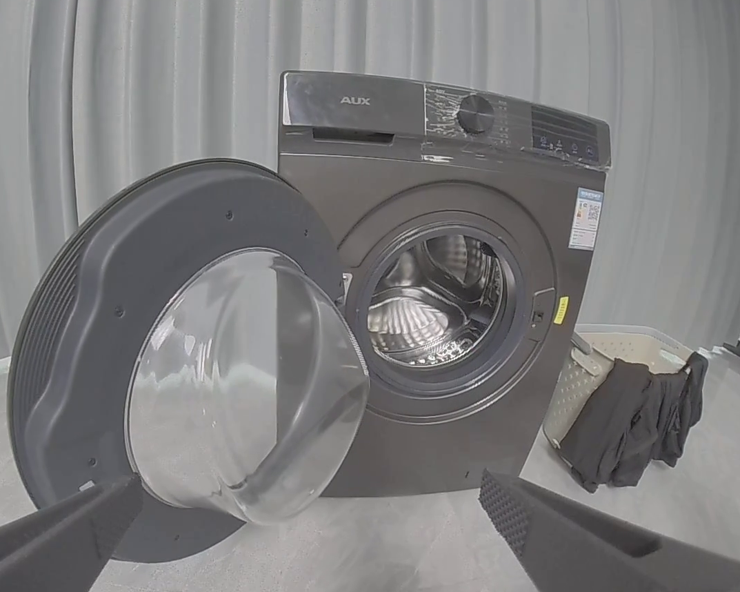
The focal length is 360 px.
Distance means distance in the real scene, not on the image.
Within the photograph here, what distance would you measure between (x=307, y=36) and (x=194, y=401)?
1.063m

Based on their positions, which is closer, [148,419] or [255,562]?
[148,419]

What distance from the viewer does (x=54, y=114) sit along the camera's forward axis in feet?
2.395

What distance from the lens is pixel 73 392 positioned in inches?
7.51

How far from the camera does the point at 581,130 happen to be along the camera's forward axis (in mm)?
573

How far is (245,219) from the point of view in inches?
12.57

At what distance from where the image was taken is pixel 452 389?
0.695 m

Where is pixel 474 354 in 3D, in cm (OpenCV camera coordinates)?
(21.9, 12.0, 74.1)

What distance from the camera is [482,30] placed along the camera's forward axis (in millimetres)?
953

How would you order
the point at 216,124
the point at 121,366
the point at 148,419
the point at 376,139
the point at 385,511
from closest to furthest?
the point at 121,366 < the point at 148,419 < the point at 376,139 < the point at 385,511 < the point at 216,124

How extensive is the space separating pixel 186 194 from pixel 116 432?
200 mm

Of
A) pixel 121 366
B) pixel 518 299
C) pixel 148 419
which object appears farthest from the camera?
pixel 518 299

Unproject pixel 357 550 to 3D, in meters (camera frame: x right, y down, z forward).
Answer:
(-0.008, 0.518, 0.642)

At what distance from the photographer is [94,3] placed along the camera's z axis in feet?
2.167

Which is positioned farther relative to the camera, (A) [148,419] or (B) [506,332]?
(B) [506,332]

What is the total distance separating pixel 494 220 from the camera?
604 millimetres

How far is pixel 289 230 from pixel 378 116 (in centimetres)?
24.6

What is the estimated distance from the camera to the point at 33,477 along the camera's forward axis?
0.573 ft

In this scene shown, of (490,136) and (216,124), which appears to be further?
(216,124)

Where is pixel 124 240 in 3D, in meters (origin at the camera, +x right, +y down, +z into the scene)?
(-0.168, -0.040, 0.210)

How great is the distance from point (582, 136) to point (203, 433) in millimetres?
723

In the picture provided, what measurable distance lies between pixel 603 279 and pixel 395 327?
1.056 m

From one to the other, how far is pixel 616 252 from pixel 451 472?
117.6 cm
